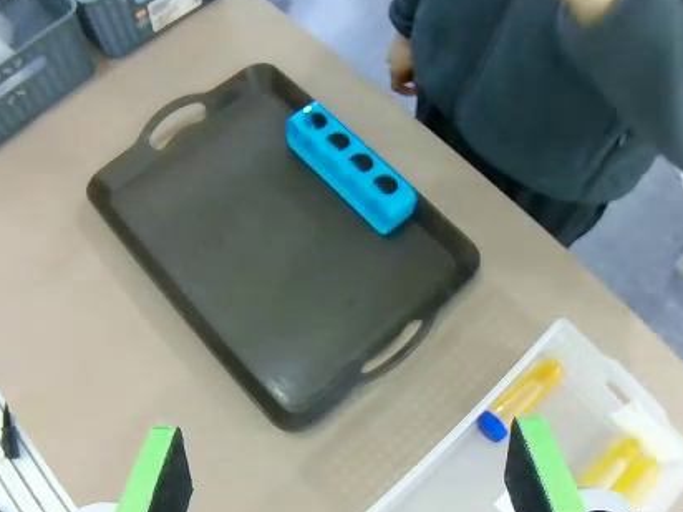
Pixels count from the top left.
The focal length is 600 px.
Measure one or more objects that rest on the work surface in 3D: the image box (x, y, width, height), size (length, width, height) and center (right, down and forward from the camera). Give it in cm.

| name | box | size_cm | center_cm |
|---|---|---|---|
| dark brown serving tray | [88, 65, 391, 364] | [42.4, 28.6, 1.5] | [-8.3, -4.0, 67.7] |

